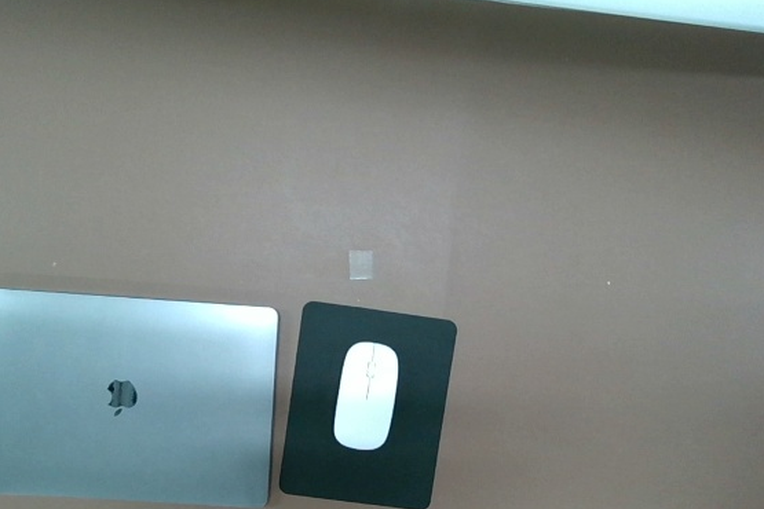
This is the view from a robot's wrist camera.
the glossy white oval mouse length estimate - 116 millimeters
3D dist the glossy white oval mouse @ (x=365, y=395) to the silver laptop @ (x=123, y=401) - 249 millimeters
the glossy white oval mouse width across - 60 millimeters
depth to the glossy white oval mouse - 564 millimeters
